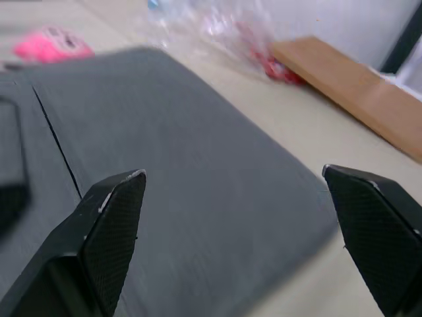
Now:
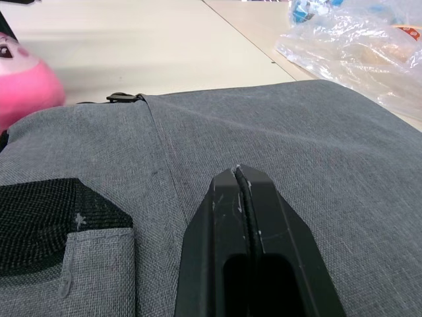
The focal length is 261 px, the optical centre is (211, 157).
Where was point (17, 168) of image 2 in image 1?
out of view
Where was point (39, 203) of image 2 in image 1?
out of view
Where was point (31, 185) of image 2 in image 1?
out of view
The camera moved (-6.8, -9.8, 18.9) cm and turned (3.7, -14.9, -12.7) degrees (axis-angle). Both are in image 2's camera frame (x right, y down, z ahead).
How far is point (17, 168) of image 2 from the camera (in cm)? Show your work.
In image 1: out of view, so can't triangulate
Depth by eye ≈ 11.2 cm
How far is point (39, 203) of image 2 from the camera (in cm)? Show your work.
In image 1: out of view, so can't triangulate
Depth by eye ≈ 9.3 cm
